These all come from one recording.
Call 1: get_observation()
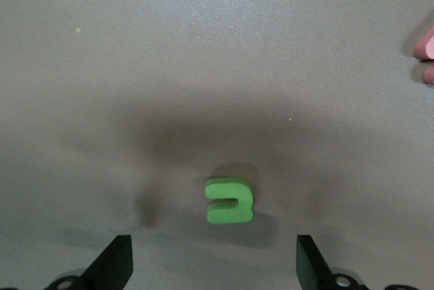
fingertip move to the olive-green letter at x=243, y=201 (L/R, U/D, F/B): 1.6 centimeters to the right; 3.0 centimeters up; 1.7 centimeters back
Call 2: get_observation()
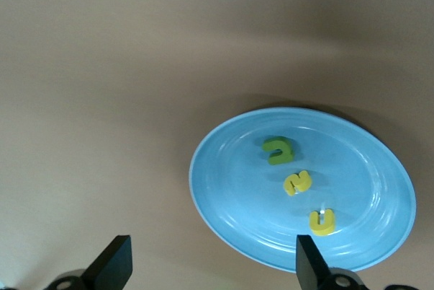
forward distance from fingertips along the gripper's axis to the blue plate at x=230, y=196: 12.1 centimeters
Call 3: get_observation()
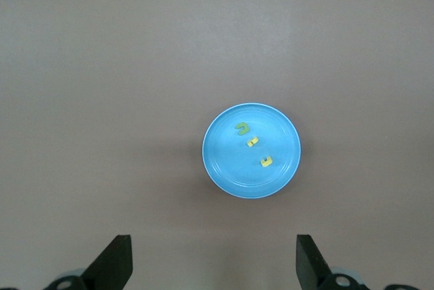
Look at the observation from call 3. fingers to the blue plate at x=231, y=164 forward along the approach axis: 41.7 centimeters
